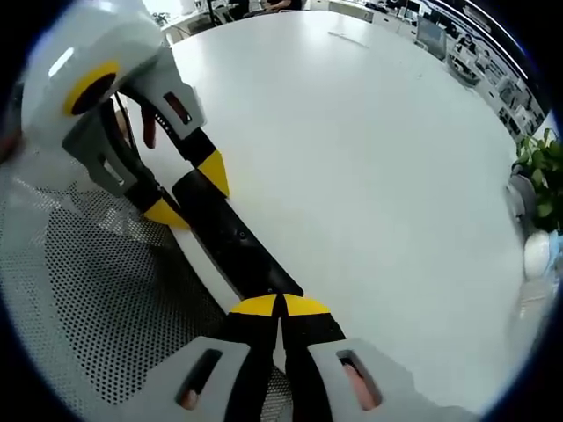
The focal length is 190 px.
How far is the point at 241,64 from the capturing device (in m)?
0.268

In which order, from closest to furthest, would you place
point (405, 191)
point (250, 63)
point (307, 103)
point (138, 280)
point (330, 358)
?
1. point (330, 358)
2. point (138, 280)
3. point (405, 191)
4. point (307, 103)
5. point (250, 63)

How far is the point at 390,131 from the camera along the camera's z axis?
0.646ft

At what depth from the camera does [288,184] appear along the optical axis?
17.5 centimetres

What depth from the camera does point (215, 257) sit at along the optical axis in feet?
0.482

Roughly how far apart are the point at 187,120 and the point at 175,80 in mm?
33

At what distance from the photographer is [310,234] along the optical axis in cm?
15.8

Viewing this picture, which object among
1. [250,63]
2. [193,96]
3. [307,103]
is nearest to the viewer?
[193,96]

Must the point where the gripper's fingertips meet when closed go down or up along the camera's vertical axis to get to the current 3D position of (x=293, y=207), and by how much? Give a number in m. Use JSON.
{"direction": "up", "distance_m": 0.060}

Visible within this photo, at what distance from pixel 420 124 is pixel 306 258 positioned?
268 mm

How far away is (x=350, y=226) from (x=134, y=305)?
0.679ft

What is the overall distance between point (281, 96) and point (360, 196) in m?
0.173

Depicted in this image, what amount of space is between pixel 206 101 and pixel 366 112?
0.233 m

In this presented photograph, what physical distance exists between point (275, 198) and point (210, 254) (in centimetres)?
7.7

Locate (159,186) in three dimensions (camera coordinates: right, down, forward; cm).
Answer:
(-9.8, -2.0, 12.7)

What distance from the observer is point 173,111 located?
0.096m

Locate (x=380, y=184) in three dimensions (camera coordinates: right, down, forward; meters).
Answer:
(0.104, -0.029, 0.172)

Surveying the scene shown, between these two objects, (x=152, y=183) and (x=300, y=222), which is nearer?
(x=152, y=183)

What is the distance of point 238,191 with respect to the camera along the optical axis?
174 millimetres

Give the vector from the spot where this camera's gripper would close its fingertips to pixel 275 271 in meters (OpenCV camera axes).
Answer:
(-0.015, -0.008, 0.014)

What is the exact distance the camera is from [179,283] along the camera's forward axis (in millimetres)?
143

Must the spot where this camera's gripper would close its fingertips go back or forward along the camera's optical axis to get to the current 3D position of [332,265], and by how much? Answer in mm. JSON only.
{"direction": "forward", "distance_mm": 20}

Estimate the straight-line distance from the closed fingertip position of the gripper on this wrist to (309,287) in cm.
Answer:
2.1

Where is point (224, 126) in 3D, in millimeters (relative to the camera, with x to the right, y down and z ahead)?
(-69, -106, 206)

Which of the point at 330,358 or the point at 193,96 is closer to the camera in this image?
the point at 330,358

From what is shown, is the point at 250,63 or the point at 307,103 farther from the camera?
the point at 250,63

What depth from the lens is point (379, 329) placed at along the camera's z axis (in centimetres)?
12.5
